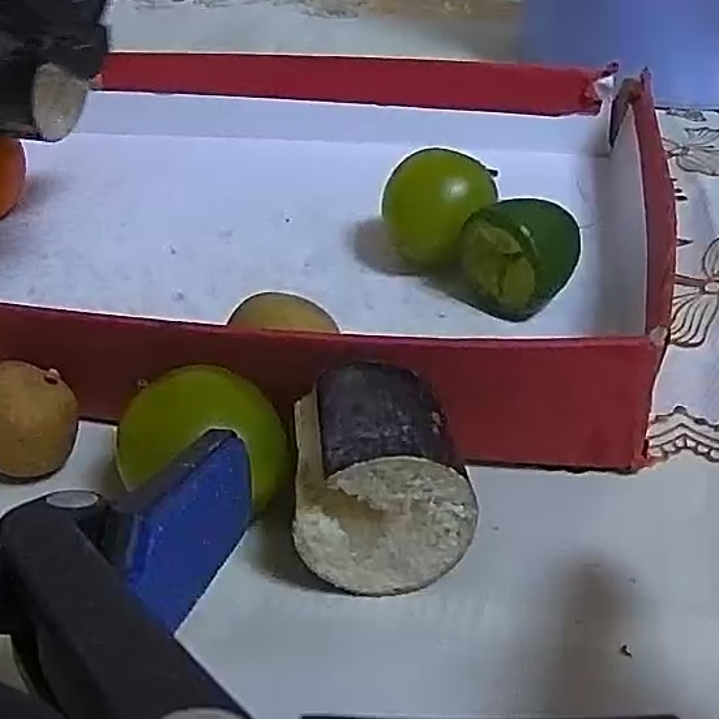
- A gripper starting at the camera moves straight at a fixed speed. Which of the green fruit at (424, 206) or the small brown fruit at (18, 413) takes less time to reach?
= the small brown fruit
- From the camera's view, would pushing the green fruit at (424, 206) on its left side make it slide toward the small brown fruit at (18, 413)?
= no
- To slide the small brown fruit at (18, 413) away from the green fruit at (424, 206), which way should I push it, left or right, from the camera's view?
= left
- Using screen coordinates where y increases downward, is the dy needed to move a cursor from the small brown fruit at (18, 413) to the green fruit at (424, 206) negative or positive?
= negative
